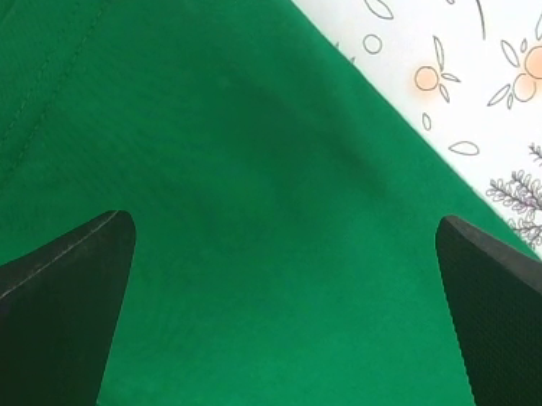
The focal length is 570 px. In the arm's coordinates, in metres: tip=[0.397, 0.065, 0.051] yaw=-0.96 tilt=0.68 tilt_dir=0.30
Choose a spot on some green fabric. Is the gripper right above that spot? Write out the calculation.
Green fabric: pixel (100, 59)
Where the gripper would land: (257, 191)
Gap right in the picture ≈ -0.045 m
Gap up in the picture ≈ 0.042 m
Picture right, in the arm's axes = (cos(yaw), sin(yaw)) = (cos(-0.96), sin(-0.96)) = (0.574, -0.819)
Picture up, in the arm's axes = (-sin(yaw), cos(yaw)) = (0.819, 0.574)
Move = gap right × picture right + gap up × picture up = -0.045 × (0.574, -0.819) + 0.042 × (0.819, 0.574) = (0.009, 0.061) m
Goal = tip + move = (0.397, 0.065) + (0.009, 0.061) = (0.406, 0.126) m
Distance to move = √(0.009² + 0.061²) = 0.062 m
Lined up (within 0.02 m)? 0.062 ≥ 0.02, so no
